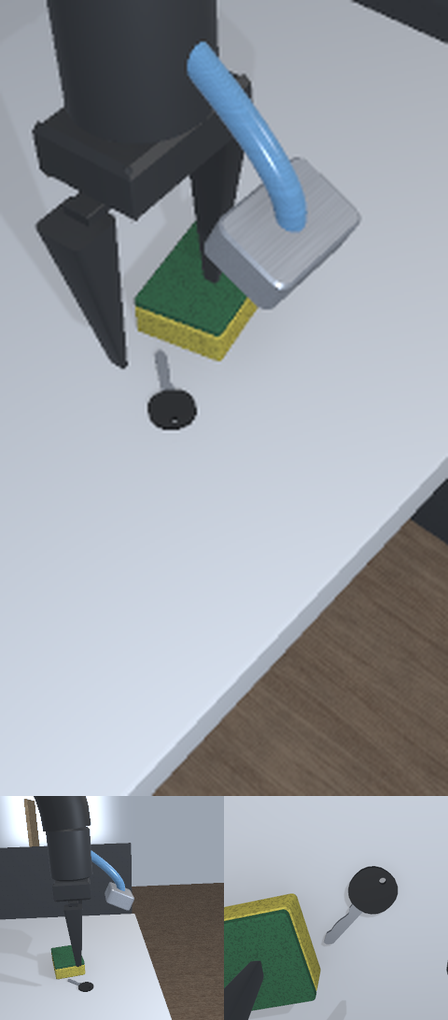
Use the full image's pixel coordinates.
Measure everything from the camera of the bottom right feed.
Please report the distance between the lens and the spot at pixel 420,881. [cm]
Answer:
15.9 cm
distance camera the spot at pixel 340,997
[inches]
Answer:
7.8 in
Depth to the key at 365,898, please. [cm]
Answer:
16.2 cm
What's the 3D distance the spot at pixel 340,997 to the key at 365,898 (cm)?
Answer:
7.7 cm
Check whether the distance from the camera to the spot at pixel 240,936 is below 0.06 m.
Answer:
No
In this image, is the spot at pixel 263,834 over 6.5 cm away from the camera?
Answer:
Yes
